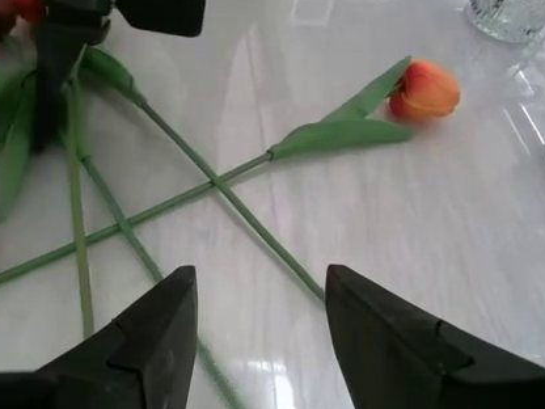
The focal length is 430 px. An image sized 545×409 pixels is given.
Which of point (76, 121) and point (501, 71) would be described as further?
point (501, 71)

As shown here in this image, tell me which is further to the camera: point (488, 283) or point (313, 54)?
point (313, 54)

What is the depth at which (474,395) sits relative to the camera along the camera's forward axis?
0.055 metres

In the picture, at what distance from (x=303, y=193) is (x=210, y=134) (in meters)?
0.070

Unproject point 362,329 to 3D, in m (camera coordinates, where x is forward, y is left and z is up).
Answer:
(0.085, -0.017, -0.025)

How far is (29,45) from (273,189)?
19.1 centimetres

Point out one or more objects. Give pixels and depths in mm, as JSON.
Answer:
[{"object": "crossed stems", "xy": [177, 199], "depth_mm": 235}, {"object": "orange tulip", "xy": [423, 92], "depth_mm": 284}]

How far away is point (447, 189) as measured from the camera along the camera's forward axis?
0.282 m

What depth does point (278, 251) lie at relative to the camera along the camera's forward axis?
0.231 metres

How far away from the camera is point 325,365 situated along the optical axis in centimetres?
20.6

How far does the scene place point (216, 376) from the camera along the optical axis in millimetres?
191

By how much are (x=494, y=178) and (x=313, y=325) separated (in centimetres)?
16.6

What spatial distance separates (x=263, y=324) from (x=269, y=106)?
0.491 feet

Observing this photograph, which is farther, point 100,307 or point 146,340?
point 100,307

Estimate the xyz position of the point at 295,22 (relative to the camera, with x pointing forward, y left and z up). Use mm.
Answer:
(348, -17, 146)

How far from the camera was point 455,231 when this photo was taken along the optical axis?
265 millimetres

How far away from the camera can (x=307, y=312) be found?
0.218 m

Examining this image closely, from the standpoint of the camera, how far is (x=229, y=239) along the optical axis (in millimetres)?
231
